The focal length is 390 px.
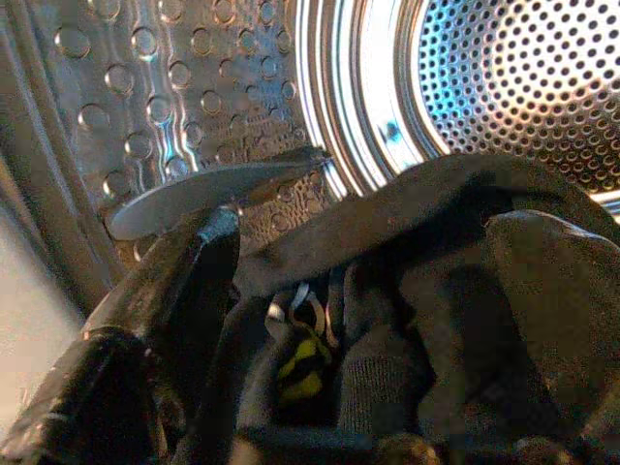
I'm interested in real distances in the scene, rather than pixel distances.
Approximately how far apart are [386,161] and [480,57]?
0.534 feet

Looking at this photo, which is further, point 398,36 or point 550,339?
point 398,36

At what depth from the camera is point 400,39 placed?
0.478 m

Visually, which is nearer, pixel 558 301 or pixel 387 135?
pixel 558 301

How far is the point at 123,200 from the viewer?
0.311m

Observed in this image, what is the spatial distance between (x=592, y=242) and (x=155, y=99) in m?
0.342

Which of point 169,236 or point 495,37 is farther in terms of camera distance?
point 495,37

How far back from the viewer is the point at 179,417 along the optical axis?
2.51 inches

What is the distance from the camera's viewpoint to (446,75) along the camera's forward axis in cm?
48.2

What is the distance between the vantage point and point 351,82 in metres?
0.502

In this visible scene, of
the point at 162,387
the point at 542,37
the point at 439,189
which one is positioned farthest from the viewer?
the point at 542,37

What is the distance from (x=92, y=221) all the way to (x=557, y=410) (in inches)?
11.63

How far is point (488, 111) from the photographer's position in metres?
0.475

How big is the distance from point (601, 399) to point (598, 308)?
0.048 ft

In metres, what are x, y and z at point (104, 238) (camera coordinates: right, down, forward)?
(-0.153, 0.008, 0.290)

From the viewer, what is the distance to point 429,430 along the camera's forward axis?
0.120 m

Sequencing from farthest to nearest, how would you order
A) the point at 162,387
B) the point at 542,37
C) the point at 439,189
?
the point at 542,37, the point at 439,189, the point at 162,387

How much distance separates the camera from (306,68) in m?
0.495

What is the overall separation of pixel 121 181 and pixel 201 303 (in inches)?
10.69

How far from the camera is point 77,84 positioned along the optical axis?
274 mm

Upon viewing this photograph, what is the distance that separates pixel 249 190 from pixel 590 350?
1.284ft

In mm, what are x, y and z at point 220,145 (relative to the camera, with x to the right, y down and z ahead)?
(-96, -88, 420)

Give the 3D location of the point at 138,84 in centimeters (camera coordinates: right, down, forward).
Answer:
(-14.1, -11.7, 32.0)
